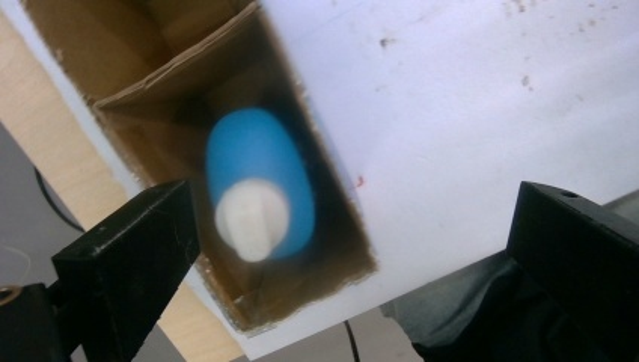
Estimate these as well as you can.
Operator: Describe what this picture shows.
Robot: A blue bottle with a white cap sits in one compartment of an open cardboard box on a white surface, seen between two black gripper fingers.
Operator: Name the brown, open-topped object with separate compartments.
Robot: It is a cardboard box.
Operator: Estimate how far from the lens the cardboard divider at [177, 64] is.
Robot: ~6.2 inches
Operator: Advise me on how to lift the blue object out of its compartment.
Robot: Grip it gently around its sides and lift it straight up so it clears the compartment walls.
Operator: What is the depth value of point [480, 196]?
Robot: ~13.6 inches
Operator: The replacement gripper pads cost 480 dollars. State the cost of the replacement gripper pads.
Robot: The replacement gripper pads cost 480 dollars.
